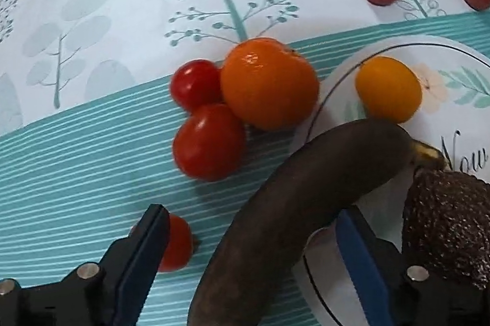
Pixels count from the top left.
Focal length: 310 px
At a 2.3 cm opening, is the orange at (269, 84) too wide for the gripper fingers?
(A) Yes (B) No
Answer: A
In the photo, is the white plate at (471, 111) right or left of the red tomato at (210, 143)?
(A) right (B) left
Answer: A
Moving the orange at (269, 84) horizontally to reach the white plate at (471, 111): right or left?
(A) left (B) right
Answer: B
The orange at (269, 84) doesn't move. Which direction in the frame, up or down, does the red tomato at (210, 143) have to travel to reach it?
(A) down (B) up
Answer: B
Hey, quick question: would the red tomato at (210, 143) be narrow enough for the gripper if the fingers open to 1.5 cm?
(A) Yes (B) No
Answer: B
